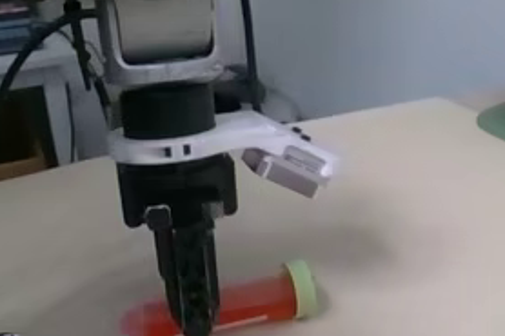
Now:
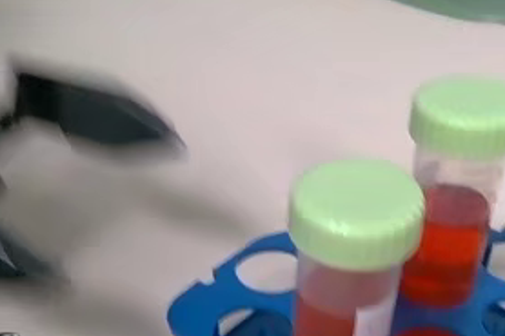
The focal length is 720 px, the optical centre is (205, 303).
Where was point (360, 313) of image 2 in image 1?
out of view
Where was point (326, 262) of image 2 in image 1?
out of view
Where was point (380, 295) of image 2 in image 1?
out of view
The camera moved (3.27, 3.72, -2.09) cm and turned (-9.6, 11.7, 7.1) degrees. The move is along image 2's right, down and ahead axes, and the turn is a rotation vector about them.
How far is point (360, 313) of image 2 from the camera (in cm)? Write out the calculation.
Match in image 1: out of view, so can't triangulate
Estimated depth ≈ 20.2 cm
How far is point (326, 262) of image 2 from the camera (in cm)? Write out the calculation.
Match in image 1: out of view, so can't triangulate
Estimated depth ≈ 18.8 cm
